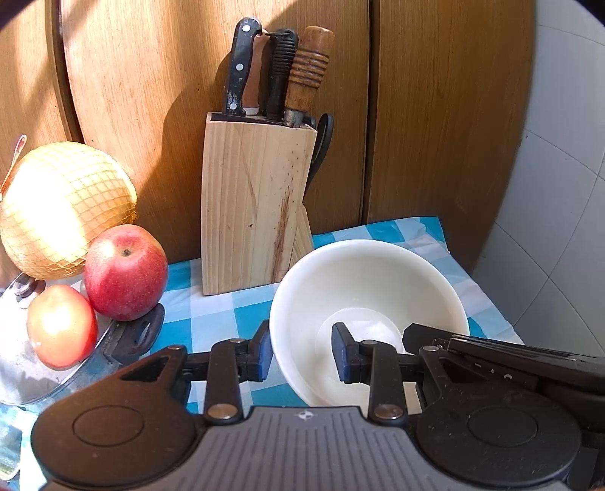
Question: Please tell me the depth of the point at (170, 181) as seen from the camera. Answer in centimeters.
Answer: Roughly 31.9 centimeters.

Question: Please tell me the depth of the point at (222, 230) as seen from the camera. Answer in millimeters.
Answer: Roughly 300 millimeters.

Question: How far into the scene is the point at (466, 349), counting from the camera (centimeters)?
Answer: Roughly 9.8 centimeters.

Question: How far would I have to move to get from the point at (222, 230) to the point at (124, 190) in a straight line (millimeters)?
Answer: Roughly 119 millimeters.

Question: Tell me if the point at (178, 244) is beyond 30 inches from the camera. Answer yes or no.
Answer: No.

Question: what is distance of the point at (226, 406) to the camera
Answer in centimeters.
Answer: Roughly 6.2 centimeters.

